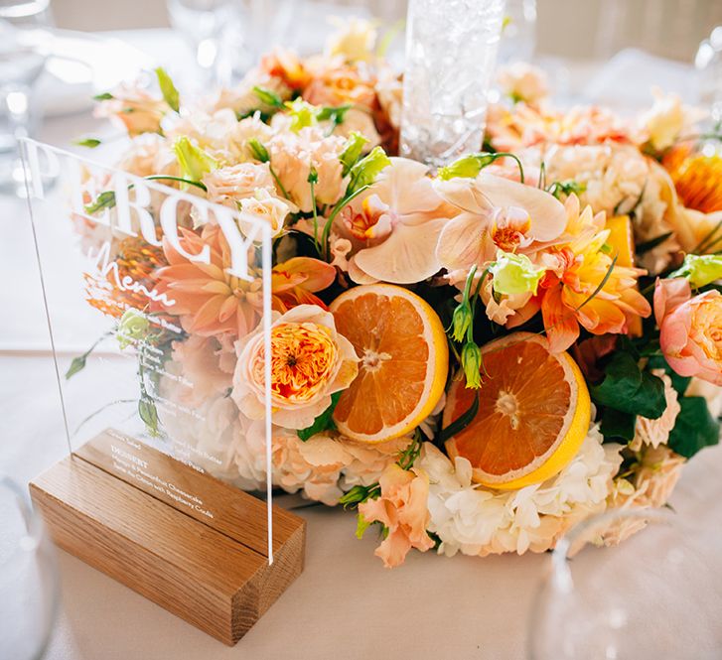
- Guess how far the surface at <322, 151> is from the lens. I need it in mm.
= 639
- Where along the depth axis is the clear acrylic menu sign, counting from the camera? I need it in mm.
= 603
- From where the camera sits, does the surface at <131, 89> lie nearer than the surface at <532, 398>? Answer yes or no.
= no
